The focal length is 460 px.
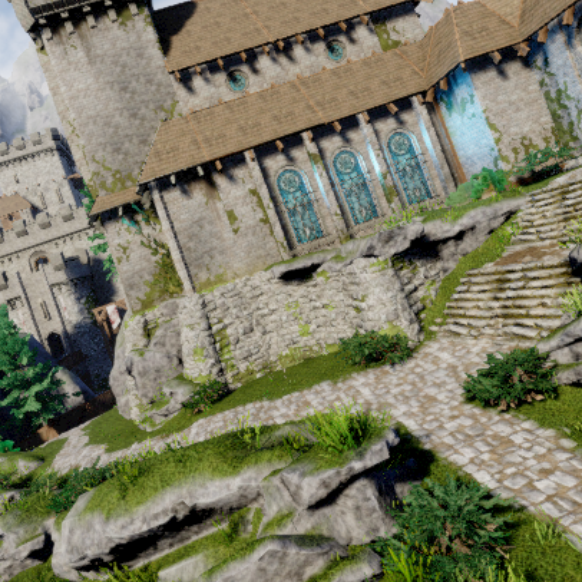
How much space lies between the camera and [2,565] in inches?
587

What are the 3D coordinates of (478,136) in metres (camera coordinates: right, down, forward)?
(8.55, -7.24, 21.96)

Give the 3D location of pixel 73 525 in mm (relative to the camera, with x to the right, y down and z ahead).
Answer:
(-5731, 6101, 11909)

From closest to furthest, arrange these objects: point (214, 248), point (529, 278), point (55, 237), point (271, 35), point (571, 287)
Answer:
point (571, 287) < point (529, 278) < point (214, 248) < point (271, 35) < point (55, 237)

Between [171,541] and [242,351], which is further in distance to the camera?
[242,351]

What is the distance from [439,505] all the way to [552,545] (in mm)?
1542

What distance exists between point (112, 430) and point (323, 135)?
18.3 m

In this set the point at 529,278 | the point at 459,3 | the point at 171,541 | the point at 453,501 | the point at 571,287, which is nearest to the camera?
the point at 453,501

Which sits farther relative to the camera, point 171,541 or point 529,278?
point 529,278

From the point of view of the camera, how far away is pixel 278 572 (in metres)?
7.55

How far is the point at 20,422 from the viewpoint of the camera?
32177 mm

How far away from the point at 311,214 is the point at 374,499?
52.5 ft

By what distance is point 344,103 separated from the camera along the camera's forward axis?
22705mm

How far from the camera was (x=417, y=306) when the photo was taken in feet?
58.6

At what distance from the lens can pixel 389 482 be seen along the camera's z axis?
9.04m

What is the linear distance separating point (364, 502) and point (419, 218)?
13939 millimetres

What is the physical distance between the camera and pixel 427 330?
57.3ft

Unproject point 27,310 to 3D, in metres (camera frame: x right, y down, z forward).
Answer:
(-30.79, 2.19, 50.63)

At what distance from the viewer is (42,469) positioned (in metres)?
21.6

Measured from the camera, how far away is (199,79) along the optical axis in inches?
943

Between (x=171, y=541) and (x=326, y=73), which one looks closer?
(x=171, y=541)

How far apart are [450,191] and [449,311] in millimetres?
8931

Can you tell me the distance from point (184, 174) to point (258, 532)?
646 inches
